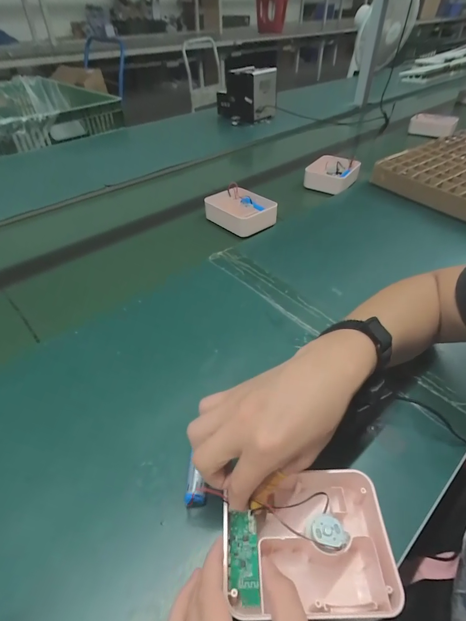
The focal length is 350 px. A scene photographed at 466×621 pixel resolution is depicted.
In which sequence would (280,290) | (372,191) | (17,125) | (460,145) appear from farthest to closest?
(17,125), (460,145), (372,191), (280,290)

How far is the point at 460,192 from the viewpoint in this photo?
698 millimetres

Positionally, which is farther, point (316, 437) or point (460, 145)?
point (460, 145)

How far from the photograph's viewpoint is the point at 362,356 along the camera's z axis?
30.2 cm

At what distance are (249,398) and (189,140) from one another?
119.9 centimetres

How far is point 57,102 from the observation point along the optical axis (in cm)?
144.7

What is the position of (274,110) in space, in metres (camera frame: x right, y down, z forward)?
(0.138, -0.673, 1.193)

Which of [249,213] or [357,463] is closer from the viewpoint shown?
[357,463]

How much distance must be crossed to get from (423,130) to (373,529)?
48.26 inches

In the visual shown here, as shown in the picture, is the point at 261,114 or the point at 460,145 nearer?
the point at 460,145

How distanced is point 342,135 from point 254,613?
1.357 metres

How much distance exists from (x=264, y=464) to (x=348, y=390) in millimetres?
89

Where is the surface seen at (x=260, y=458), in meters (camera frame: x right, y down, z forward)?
(0.019, 0.104, 0.248)

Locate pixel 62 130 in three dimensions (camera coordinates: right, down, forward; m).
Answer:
(-0.587, -0.622, 1.222)

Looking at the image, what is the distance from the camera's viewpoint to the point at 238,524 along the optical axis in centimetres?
28.9

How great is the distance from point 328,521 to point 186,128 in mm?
1244

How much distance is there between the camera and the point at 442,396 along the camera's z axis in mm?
414

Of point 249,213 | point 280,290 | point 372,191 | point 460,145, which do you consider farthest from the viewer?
point 460,145

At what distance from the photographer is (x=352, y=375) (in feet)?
0.940

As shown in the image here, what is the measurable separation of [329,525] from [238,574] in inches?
3.13

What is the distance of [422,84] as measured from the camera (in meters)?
1.667

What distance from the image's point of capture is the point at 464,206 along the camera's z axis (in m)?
0.670

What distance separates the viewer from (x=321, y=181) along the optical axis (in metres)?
0.800
